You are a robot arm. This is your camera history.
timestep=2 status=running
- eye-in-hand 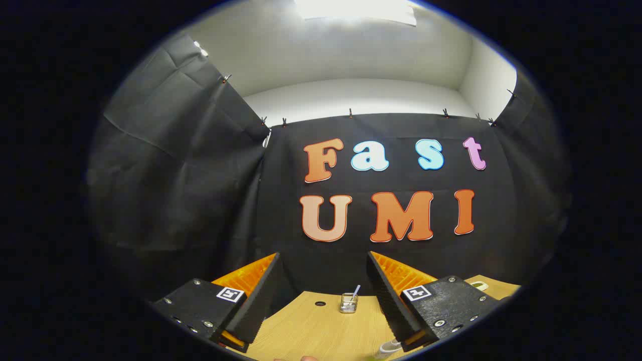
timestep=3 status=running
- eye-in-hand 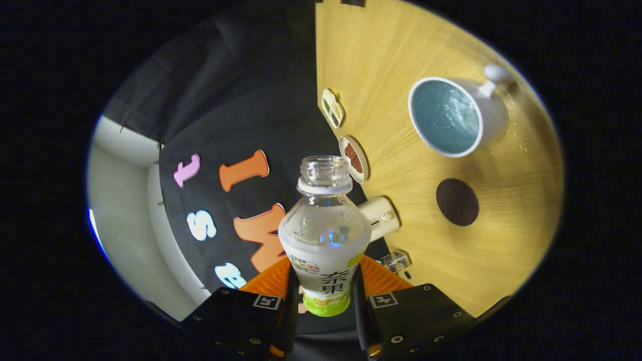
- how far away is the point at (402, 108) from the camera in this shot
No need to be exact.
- 24 cm
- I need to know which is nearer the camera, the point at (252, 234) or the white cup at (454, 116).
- the white cup at (454, 116)
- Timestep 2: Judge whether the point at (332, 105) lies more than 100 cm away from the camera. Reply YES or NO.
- YES
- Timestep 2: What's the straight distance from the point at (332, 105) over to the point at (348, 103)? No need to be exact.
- 21 cm
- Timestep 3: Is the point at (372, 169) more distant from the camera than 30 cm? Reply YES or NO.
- YES
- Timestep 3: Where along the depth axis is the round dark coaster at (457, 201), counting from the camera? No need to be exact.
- 21 cm
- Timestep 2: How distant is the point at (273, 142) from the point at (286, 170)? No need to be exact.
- 33 cm
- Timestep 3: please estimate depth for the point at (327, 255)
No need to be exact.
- 8 cm
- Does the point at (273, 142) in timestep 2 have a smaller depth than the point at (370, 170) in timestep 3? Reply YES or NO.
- NO
